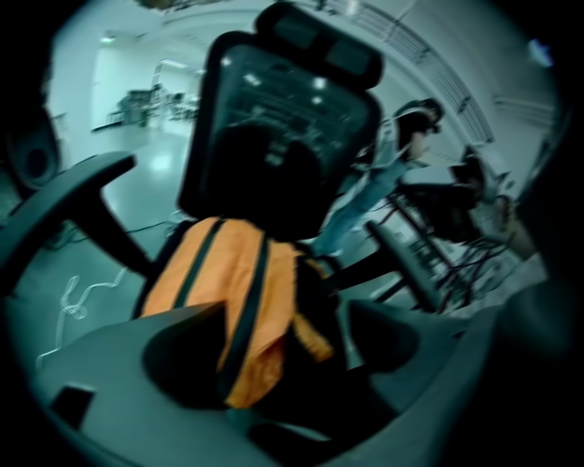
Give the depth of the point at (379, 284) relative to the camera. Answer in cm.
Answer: 126.4 cm.
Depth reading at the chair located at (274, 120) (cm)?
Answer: 28.6 cm.
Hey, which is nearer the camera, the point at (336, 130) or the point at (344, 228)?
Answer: The point at (336, 130).
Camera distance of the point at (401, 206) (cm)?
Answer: 91.4 cm.
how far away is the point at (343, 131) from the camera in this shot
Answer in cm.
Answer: 33.4 cm.
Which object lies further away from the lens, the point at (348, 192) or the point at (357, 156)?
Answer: The point at (348, 192).
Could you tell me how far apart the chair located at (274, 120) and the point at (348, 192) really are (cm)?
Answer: 68.1 cm.
